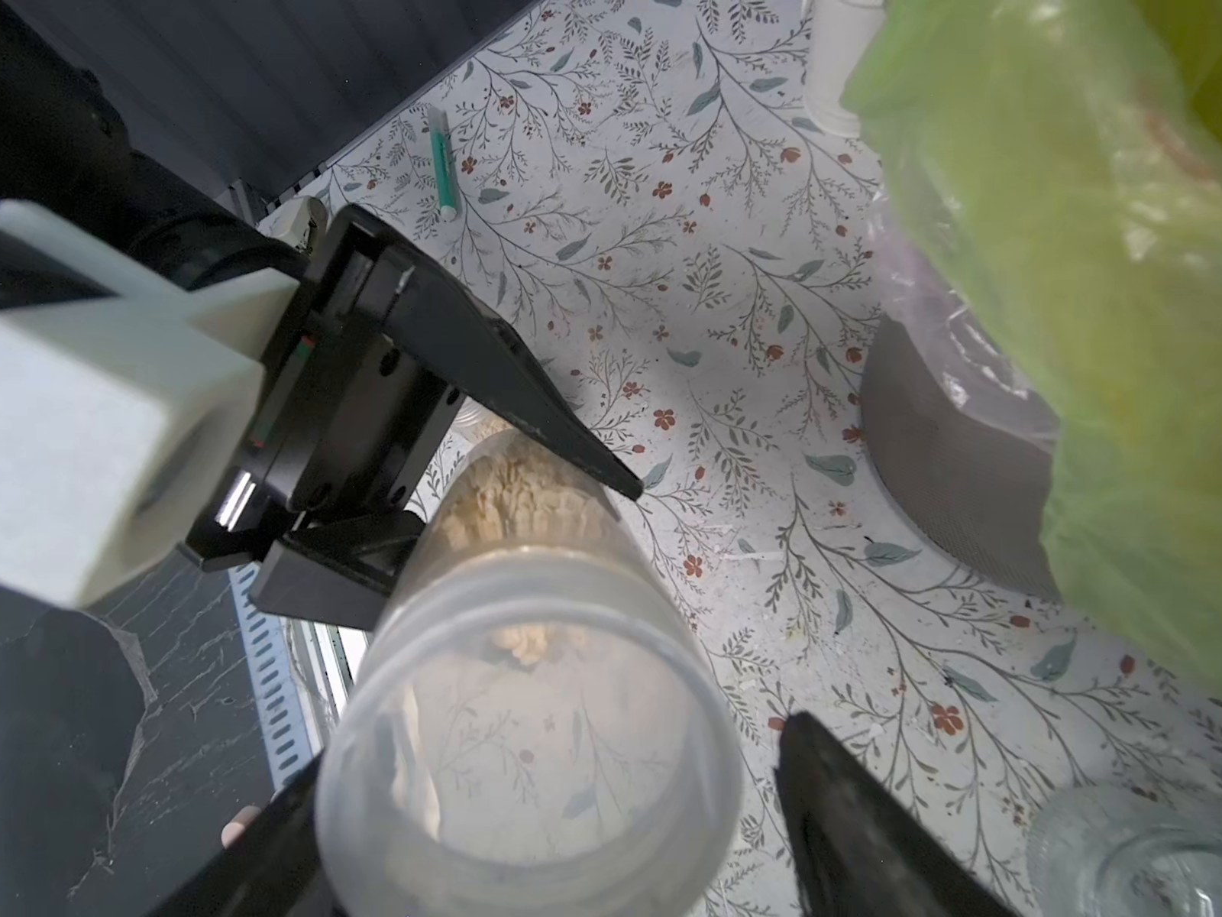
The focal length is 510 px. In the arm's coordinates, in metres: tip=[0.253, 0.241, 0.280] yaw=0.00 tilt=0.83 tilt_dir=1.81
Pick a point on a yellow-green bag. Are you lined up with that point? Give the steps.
Yellow-green bag: pixel (1139, 253)
Going straight down, the gripper lands at: (593, 744)
Offset right in the picture ≈ 0.096 m
Offset up in the picture ≈ 0.073 m
Picture right, in the arm's axes = (cos(yaw), sin(yaw)) = (cos(0.00), sin(0.00)) = (1.000, 0.000)
Picture up, in the arm's axes = (-sin(yaw), cos(yaw)) = (0.000, 1.000)
Move = offset right · picture right + offset up · picture up = 0.096 · (1.000, 0.000) + 0.073 · (0.000, 1.000) = (0.096, 0.073) m
New position = tip + move = (0.253, 0.241) + (0.096, 0.073) = (0.349, 0.314) m
Distance to move = √(0.096² + 0.073²) = 0.121 m
Lined up (within 0.02 m)? 0.121 ≥ 0.02, so no
